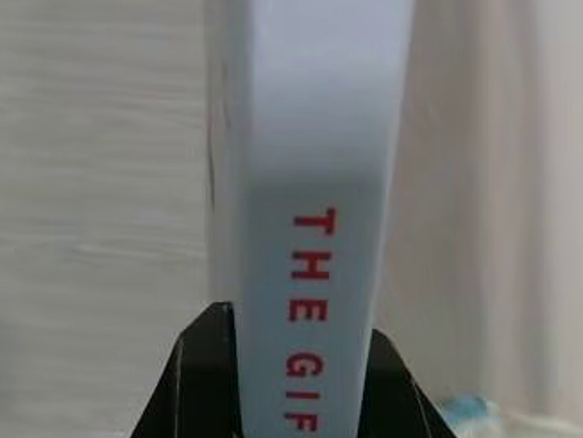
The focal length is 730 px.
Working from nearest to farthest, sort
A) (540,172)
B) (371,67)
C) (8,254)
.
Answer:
(371,67)
(540,172)
(8,254)

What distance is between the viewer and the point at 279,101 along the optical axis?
5.7cm

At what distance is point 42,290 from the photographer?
78.6 cm

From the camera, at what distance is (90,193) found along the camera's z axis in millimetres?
821

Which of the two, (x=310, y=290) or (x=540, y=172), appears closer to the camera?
(x=310, y=290)

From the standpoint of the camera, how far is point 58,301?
785 millimetres

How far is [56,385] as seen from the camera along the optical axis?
762 mm

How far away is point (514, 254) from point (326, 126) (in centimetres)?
32.8

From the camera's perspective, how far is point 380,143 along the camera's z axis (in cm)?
5.9

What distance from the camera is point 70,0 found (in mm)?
897

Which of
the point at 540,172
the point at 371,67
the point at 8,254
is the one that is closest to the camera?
the point at 371,67

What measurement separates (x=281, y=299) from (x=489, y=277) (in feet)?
1.11

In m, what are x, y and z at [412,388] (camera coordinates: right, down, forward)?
(0.013, 0.019, 0.081)

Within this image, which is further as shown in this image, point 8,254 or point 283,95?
point 8,254

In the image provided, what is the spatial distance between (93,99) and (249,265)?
843 millimetres

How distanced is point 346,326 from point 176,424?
0.82 inches

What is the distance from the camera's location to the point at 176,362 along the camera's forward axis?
81mm

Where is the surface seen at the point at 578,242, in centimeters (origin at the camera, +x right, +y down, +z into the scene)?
(13.1, 1.1, 34.8)

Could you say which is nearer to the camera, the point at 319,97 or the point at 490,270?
the point at 319,97

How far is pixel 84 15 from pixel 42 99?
126 millimetres

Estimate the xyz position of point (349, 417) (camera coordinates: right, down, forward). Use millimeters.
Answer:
(5, 19, 70)

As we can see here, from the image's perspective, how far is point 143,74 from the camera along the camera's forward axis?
34.40 inches
